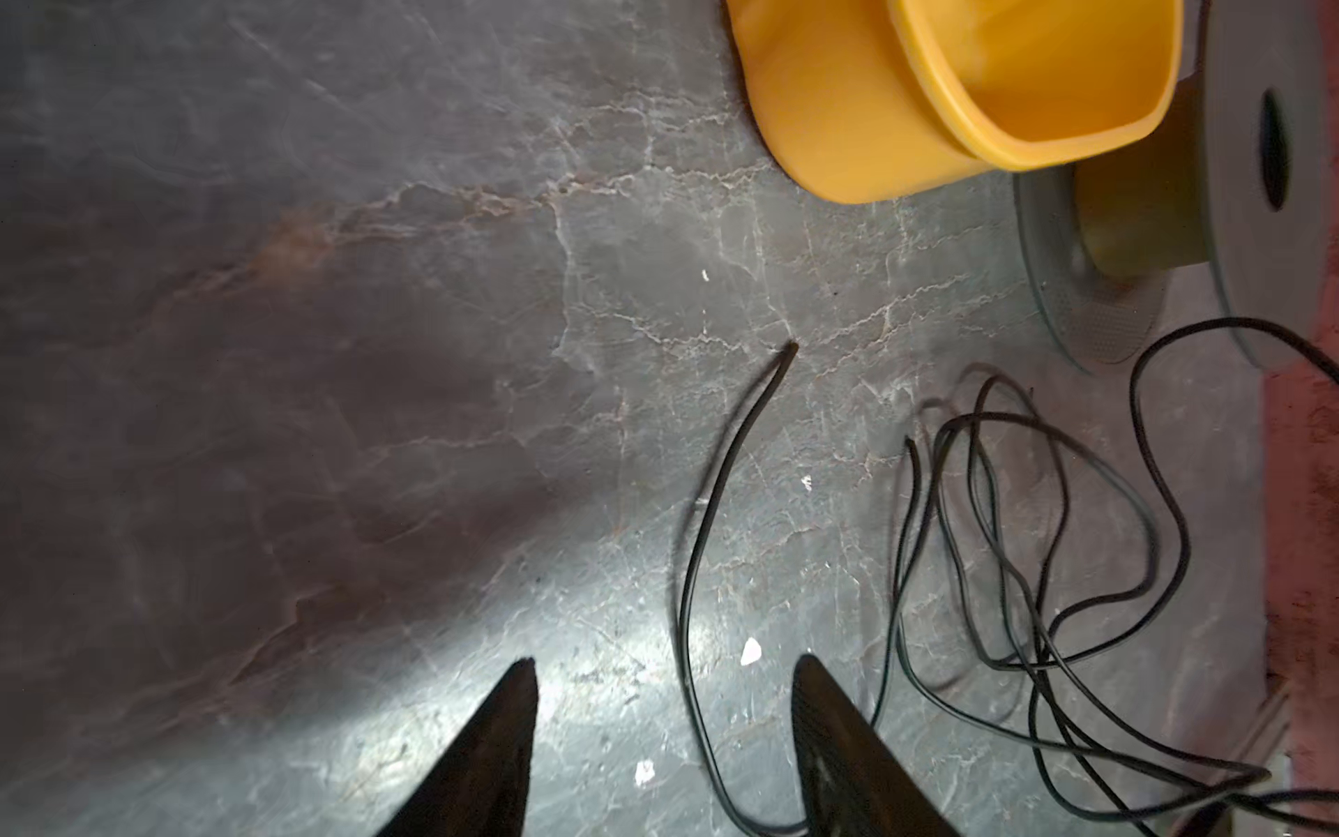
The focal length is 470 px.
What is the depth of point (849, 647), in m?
0.188
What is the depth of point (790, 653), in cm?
17.3
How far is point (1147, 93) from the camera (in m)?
0.164
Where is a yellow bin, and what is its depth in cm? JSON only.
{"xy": [899, 94], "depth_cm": 11.3}
